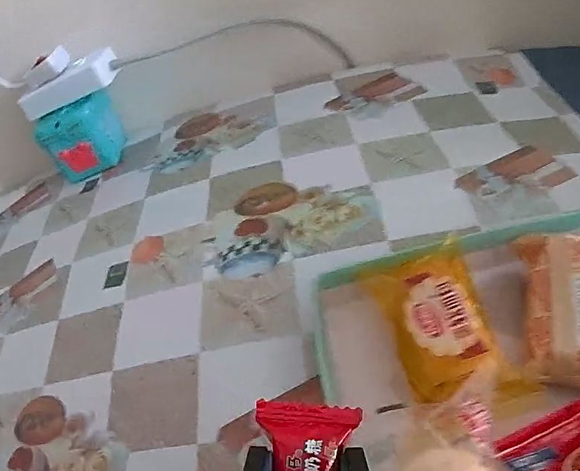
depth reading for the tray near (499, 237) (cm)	25.6
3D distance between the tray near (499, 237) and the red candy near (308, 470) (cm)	20.4
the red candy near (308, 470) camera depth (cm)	10.6
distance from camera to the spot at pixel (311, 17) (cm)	46.9
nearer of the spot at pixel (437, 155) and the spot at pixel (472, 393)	spot at pixel (472, 393)
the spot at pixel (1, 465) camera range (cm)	25.0
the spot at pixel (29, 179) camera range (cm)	54.8
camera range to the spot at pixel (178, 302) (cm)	31.4
